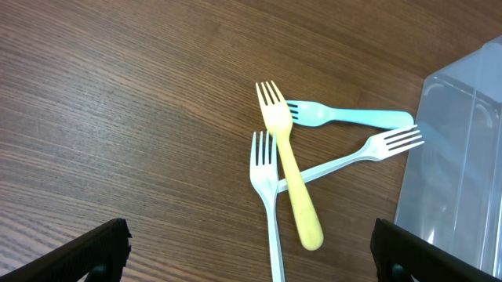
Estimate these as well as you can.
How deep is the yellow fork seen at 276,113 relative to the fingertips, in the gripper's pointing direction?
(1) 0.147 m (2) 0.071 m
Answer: 1
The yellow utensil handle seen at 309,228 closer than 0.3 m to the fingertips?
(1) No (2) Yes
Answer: 2
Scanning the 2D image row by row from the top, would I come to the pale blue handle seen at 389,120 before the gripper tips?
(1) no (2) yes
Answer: 2
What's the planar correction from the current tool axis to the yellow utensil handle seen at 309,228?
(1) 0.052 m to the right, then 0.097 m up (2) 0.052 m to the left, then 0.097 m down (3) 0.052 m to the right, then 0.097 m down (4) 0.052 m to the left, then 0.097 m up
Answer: 3
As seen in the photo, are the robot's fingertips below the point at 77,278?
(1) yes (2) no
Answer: 2
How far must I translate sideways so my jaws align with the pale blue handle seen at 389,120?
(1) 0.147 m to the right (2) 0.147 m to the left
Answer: 1
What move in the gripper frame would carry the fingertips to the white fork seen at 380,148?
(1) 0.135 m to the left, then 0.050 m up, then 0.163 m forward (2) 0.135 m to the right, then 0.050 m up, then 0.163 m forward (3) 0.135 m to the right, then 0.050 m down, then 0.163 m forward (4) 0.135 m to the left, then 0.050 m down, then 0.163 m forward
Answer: 3
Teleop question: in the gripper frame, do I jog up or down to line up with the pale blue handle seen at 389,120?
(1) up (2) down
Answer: 2
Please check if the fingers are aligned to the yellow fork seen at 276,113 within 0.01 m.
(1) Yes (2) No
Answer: 2
